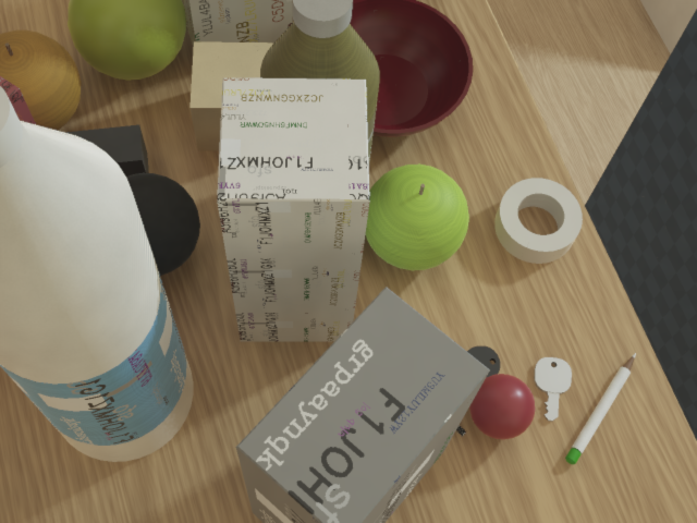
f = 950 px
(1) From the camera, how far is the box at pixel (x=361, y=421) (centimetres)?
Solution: 42.8 centimeters.
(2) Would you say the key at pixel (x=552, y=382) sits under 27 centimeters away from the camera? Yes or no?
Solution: No.
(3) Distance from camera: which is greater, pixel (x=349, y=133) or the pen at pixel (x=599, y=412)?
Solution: The pen at pixel (x=599, y=412).
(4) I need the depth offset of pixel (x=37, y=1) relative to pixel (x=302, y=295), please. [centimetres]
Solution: 17.5 centimeters.
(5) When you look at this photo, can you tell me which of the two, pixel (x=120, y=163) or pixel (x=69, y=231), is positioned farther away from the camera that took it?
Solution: Pixel (x=120, y=163).
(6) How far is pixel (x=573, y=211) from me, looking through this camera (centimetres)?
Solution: 64.3 centimeters.
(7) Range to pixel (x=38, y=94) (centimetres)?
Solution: 61.9 centimeters.
